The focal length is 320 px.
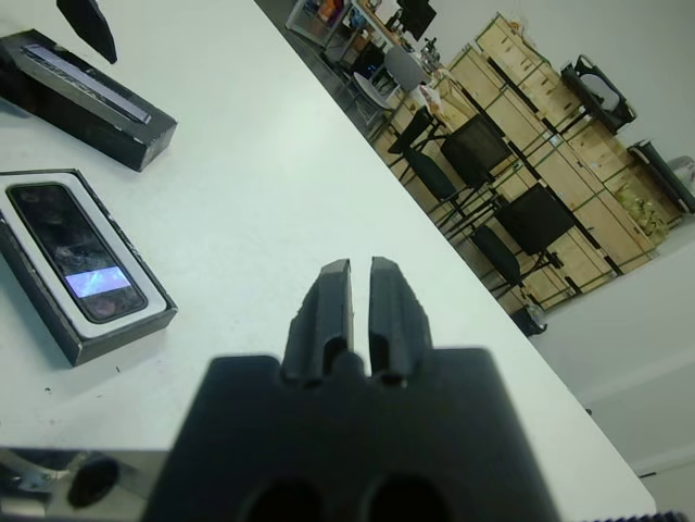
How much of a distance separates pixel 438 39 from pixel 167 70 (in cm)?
351.1

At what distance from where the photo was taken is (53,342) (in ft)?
0.501

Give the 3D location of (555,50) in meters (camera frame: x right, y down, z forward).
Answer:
(1.528, -1.771, 2.462)

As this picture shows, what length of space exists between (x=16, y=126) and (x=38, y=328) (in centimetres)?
14.9

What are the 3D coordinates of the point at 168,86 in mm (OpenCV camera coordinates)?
(-198, -201, 334)

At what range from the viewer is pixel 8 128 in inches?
7.66

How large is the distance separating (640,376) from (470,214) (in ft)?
5.446

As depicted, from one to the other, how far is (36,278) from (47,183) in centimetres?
6.2

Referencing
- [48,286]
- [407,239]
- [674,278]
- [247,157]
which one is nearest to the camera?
[48,286]

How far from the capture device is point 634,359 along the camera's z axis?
2.256 m

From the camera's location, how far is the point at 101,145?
0.750ft

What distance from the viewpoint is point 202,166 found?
297 mm

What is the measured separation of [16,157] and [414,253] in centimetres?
42.4

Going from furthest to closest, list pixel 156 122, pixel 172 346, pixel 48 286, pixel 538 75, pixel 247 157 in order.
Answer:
pixel 538 75, pixel 247 157, pixel 156 122, pixel 172 346, pixel 48 286

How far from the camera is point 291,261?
11.88 inches

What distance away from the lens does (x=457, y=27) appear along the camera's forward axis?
114.88 inches

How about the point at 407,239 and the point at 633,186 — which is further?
the point at 633,186

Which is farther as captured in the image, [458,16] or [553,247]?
[458,16]

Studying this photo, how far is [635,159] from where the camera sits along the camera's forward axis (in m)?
2.233

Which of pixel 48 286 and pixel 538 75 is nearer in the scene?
pixel 48 286

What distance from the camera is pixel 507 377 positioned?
1.502 ft

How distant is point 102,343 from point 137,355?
0.95 inches

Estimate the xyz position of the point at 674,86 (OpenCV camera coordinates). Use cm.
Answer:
(217.1, -132.0, 211.0)
